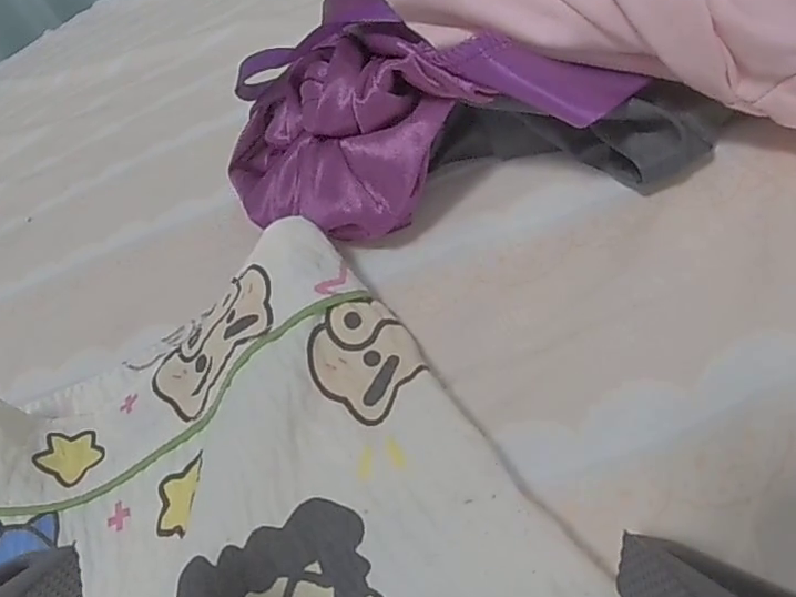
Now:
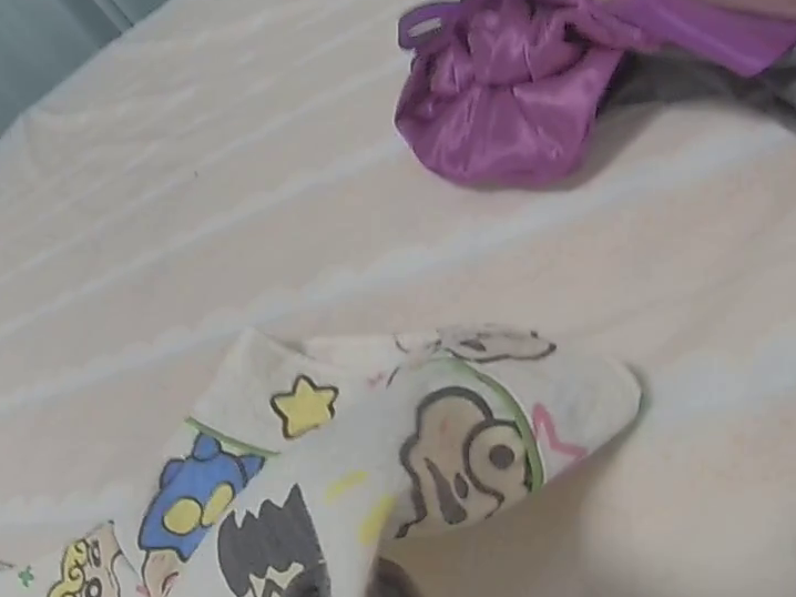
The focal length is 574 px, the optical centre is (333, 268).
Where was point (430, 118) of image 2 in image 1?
[263, 169]
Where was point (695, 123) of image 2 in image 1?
[530, 179]
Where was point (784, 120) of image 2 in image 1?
[620, 175]
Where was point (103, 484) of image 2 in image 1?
out of view
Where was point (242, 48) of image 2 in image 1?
[95, 92]
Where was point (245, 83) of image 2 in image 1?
[92, 128]
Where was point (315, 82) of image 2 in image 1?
[159, 130]
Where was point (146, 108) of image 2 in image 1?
out of view
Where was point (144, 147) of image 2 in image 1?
out of view
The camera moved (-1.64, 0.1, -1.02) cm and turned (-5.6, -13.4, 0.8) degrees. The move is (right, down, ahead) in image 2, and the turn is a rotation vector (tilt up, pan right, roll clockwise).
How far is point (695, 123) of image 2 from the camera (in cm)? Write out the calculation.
In image 1: (530, 179)
Lens distortion: too large to triangulate
Estimated depth ≈ 16.8 cm
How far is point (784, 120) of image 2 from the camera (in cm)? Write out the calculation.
In image 1: (620, 175)
Lens distortion: too large to triangulate
Estimated depth ≈ 14.4 cm
